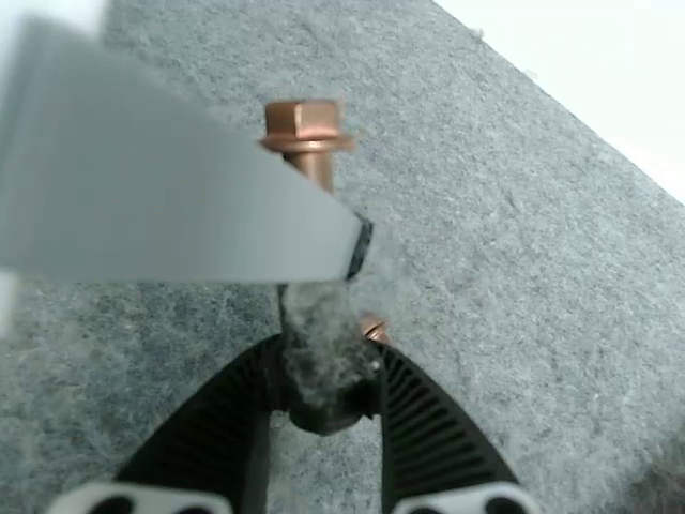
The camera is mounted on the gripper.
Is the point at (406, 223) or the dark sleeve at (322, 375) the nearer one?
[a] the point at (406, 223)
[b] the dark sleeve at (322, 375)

[b]

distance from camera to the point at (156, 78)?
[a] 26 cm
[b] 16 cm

[a]

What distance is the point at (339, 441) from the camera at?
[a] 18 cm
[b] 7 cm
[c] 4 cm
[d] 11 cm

[a]

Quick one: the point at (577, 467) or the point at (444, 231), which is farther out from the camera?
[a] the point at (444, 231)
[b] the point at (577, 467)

[a]

